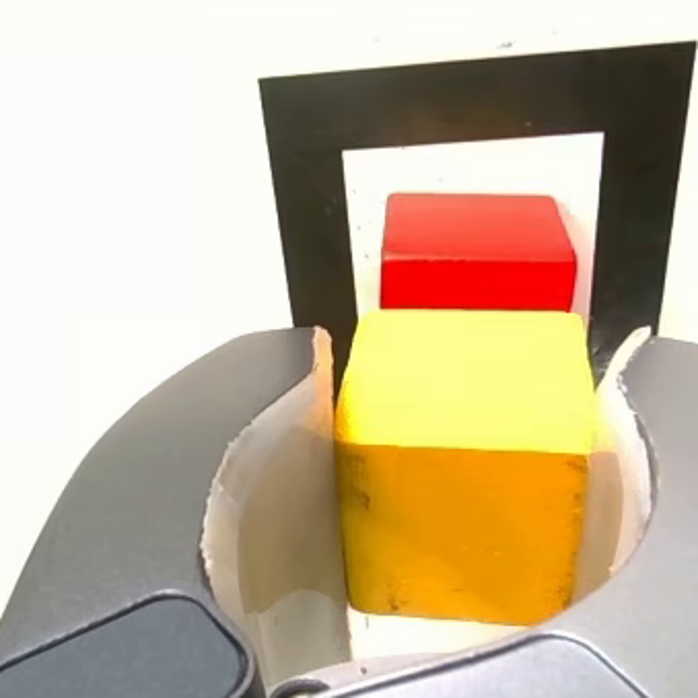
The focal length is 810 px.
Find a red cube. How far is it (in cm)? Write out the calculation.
Pixel: (456, 252)
Edge pixels: (384, 250), (573, 253)
Size in the image = sqrt((573 - 384)^2 + (253 - 250)^2) = 189 px
Physical size: about 3.9 cm
Distance from the camera = focal length * physical size / size in the image = 810 * 3.9 / 189 = 16.7 cm
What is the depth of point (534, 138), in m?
0.188
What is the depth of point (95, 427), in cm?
25.1
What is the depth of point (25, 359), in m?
0.238
